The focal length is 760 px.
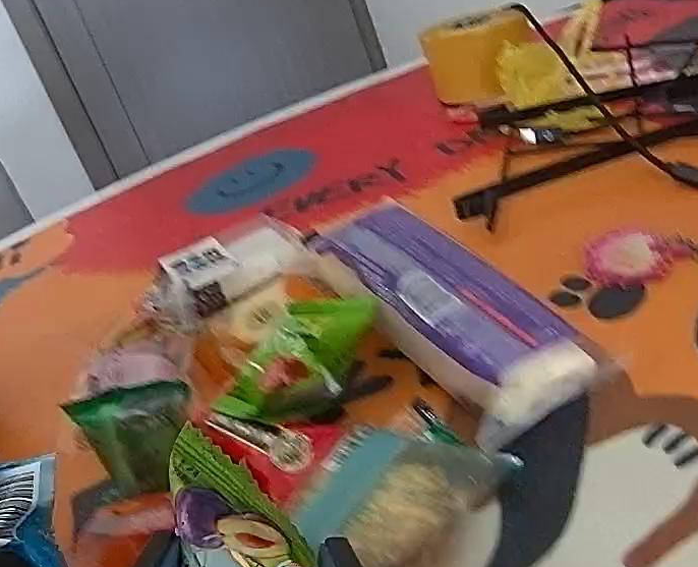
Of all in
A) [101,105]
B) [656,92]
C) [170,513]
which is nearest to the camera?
[170,513]

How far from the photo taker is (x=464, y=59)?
508 mm

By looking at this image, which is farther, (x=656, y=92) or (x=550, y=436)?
(x=656, y=92)

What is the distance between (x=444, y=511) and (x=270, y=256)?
18.4 cm

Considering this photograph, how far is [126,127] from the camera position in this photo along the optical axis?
78.43 inches

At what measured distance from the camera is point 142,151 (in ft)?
6.67

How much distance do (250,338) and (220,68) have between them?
1.84 metres

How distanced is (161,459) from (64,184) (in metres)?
1.91

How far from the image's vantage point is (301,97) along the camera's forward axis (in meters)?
2.12

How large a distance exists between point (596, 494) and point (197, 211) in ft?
1.19

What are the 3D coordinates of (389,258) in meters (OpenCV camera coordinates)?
(0.015, -0.010, 0.287)

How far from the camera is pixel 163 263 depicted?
0.38 meters

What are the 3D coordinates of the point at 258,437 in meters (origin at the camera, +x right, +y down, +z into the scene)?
(-0.031, 0.053, 0.259)

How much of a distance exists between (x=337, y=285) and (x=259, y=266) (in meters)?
0.06

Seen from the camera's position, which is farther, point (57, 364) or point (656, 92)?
point (656, 92)

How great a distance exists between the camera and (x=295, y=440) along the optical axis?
0.26 m

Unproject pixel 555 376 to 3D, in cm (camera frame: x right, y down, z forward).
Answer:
(6.6, 2.8, 23.7)

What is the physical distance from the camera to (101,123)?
6.441 ft

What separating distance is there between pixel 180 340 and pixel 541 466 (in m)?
0.16

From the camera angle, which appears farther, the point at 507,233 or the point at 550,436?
the point at 507,233

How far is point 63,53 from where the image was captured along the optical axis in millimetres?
1856

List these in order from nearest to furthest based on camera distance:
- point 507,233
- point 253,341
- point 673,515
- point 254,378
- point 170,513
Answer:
point 673,515
point 170,513
point 254,378
point 253,341
point 507,233

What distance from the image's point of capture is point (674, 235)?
32.0 cm
